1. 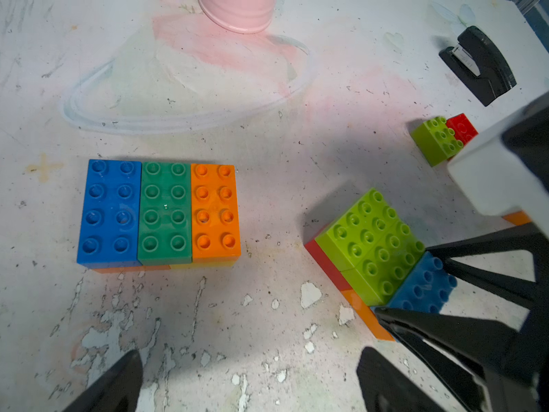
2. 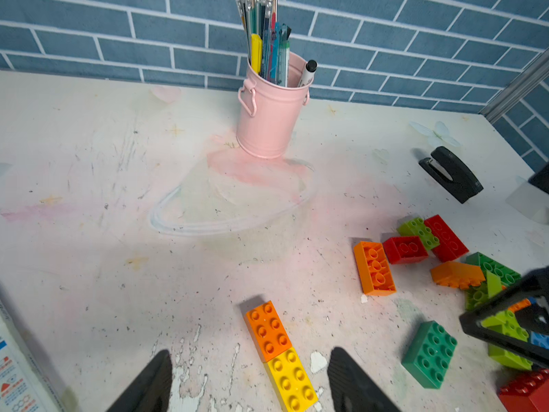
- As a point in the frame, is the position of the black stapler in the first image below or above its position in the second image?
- Above.
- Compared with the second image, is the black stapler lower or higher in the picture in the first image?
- Higher.
